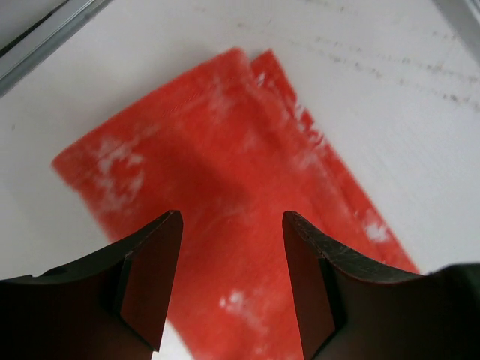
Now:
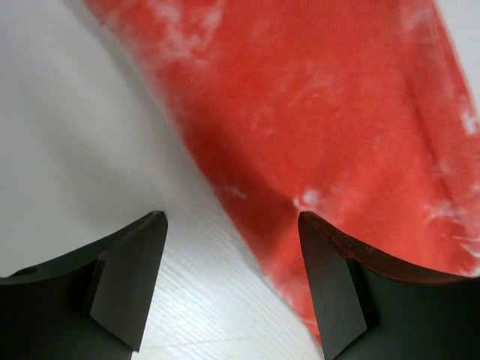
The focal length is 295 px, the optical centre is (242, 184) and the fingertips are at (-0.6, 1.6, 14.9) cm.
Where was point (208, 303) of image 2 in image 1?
out of view
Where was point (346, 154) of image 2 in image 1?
[263, 263]
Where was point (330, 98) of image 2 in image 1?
[244, 220]
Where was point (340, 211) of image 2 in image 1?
[263, 310]
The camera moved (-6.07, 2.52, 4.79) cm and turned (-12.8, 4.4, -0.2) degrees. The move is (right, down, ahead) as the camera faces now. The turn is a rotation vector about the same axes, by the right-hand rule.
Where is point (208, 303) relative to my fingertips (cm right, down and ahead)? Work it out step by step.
In image 1: out of view, so can't triangulate
Estimated depth: about 17.2 cm
Right of the camera = (x - centre x) * depth / focal length = (208 - 242) * 17.2 / 295 = -2.0 cm
Down from the camera = (y - centre y) * depth / focal length = (303 - 184) * 17.2 / 295 = 6.9 cm
Offset = (right, down, depth) - fingertips = (-2.0, 6.9, 17.2) - (-0.6, 1.6, 14.9) = (-1.4, 5.3, 2.3) cm
If I closed now, would that point be between the fingertips? no
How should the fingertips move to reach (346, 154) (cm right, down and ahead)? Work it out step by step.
In image 1: (263, 263)
Lens distortion: small
Corrected for the turn = (263, 263) rotated by (12.8, -4.4, 0.2) degrees = (240, 195)
Disparity in x = 240 - 346 = -106 px
Pixels from centre = 240 - 242 = -2 px
Depth = (focal length * move right - pixels from centre * move ahead) / disparity = (295 * (-6.07) - (-2) * 4.79) / (-106) = (-1790.65 - (-9.58)) / (-106) = -1781.07 / (-106) = 16.8 cm
Right of the camera = (x - centre x) * depth / focal length = (346 - 242) * 16.8 / 295 = 5.9 cm
Down from the camera = (y - centre y) * depth / focal length = (154 - 184) * 16.8 / 295 = -1.7 cm
Offset = (right, down, depth) - fingertips = (5.9, -1.7, 16.8) - (-0.6, 1.6, 14.9) = (6.5, -3.3, 1.9) cm
If I closed now, would that point be between the fingertips? no
